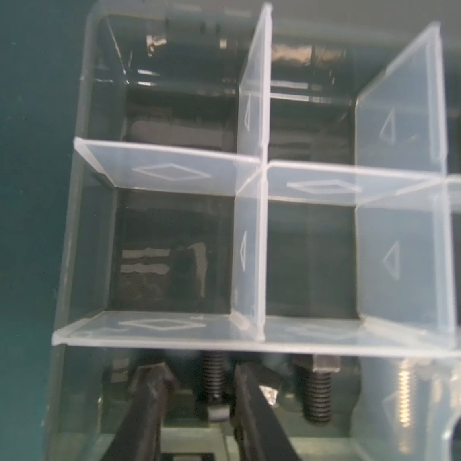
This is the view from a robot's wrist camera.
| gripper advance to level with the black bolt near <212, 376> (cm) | 2.9 |
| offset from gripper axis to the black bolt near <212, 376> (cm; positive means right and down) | [0.8, 3.3] |
